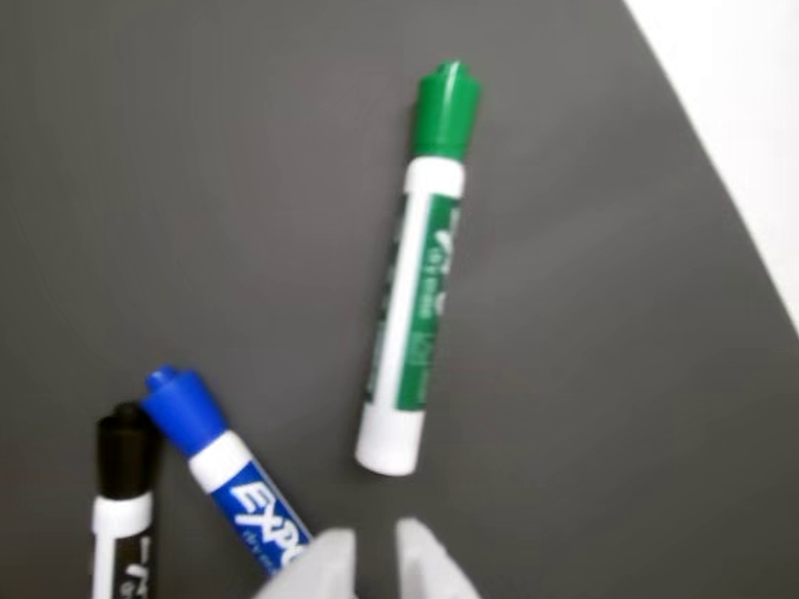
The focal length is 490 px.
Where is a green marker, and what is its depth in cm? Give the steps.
Pixel: (416, 281)
Edge pixels: (382, 474), (454, 62)
Span in the image = √((454 - 382)² + (474 - 62)²) = 418 px
True span ≈ 13.2 cm
Distance from the camera = focal length × true span / span in the image = 490 × 13.2 / 418 = 15.5 cm
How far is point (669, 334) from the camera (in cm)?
16.8
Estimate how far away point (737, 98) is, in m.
0.161
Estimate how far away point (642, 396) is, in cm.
17.1
